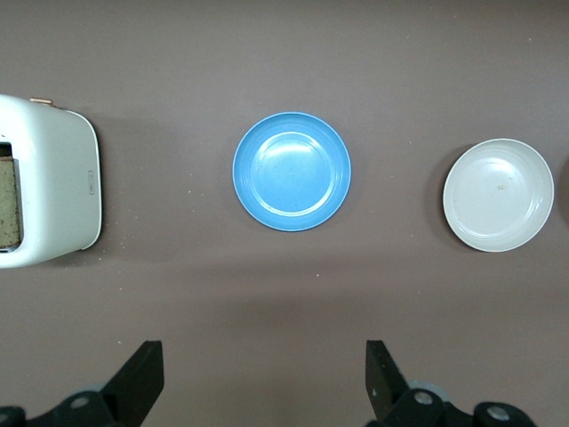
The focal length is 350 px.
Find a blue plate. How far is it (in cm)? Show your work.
Position in the image: (291, 162)
Edge pixels: (292, 112), (292, 230)
Size in the image = 230 - 112 = 118 px
Physical size ≈ 20.0 cm
Depth = focal length · physical size / size in the image = 350 · 20.0 / 118 = 59.3 cm
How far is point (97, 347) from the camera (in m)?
0.624
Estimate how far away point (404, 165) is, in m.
0.610
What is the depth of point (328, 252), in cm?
62.1
